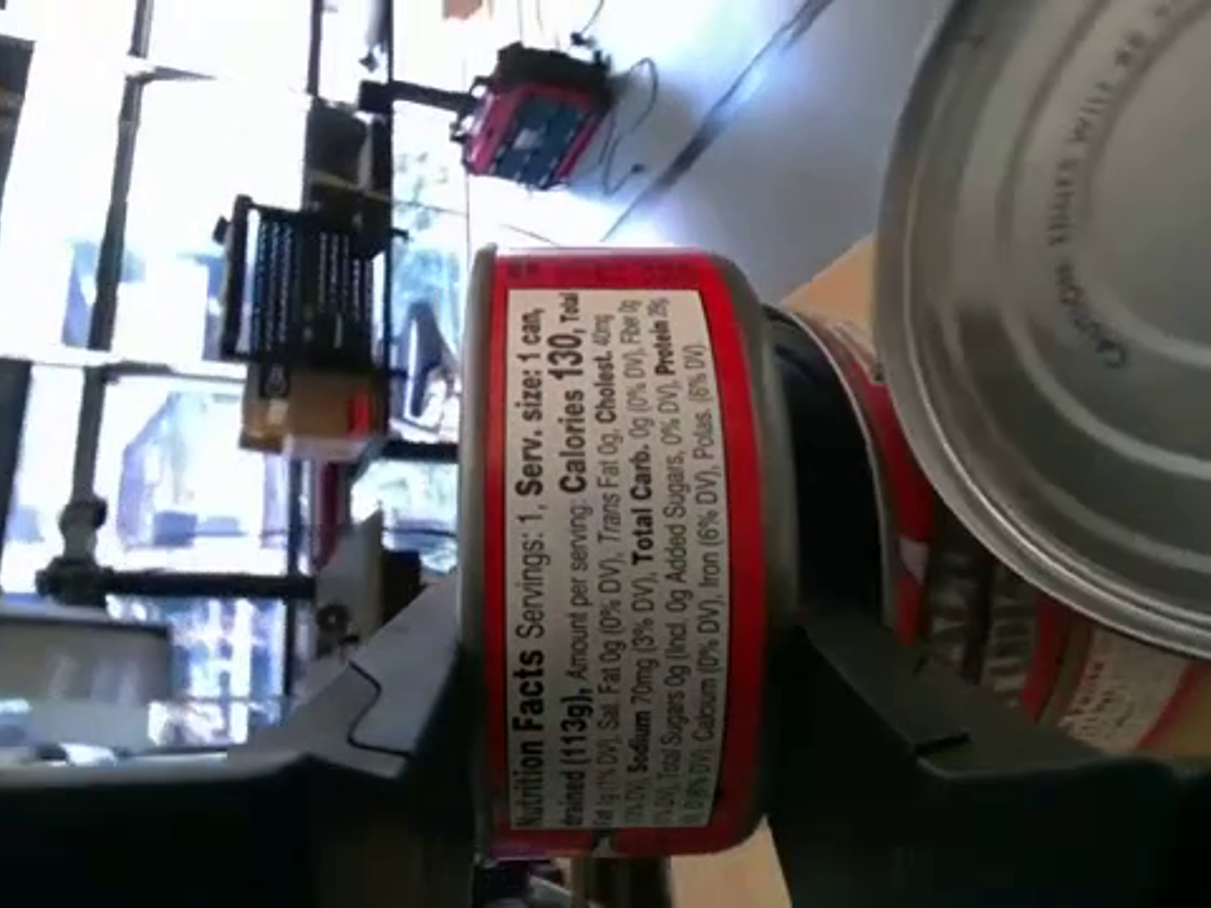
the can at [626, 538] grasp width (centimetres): 3
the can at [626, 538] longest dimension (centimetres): 7
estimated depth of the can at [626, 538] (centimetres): 8
